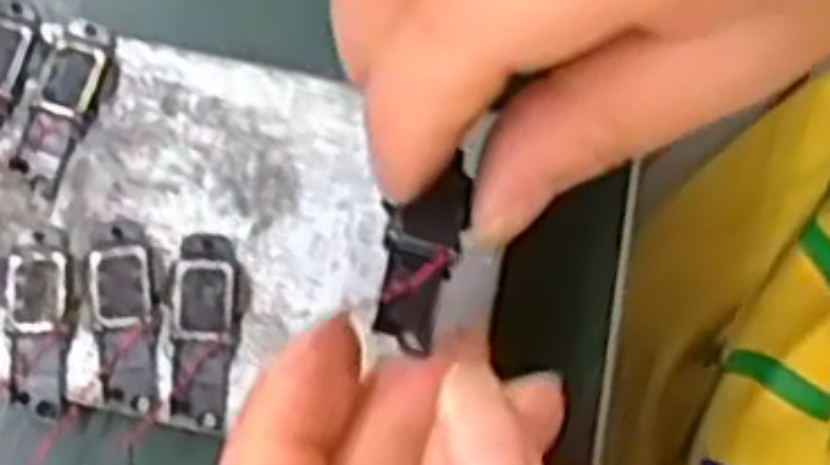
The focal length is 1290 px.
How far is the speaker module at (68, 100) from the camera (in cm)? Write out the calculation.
Endpoints: (99, 26), (25, 182)
Physical size: about 3.8 cm
Size in the image = sqrt((99 - 25)^2 + (182 - 26)^2) = 173 px
Depth = focal length * physical size / size in the image = 1290 * 3.8 / 173 = 28.3 cm
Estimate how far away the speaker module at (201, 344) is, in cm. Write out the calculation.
Endpoints: (209, 233), (200, 429)
Physical size: about 4.0 cm
Size in the image = sqrt((209 - 200)^2 + (429 - 233)^2) = 196 px
Depth = focal length * physical size / size in the image = 1290 * 4.0 / 196 = 26.3 cm
